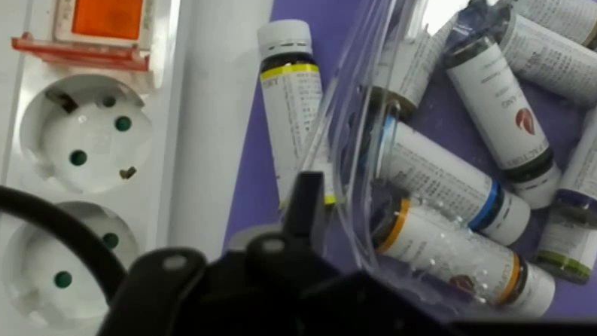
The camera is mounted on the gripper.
Please report the distance between the lens and the bottle near (290,108). ~21.6 cm
How far is the point at (147,37) from me, looking through this camera? ~20.2 cm
closer to camera: the point at (240,46) or the point at (59,114)? The point at (59,114)
What's the camera's distance to the point at (440,72)? ~24.3 cm
The point at (311,134): more than 10 cm from the lens or not? Yep
depth of the point at (207,82) ~23.8 cm
what is distance of the point at (475,26) to the camera ~23.1 cm
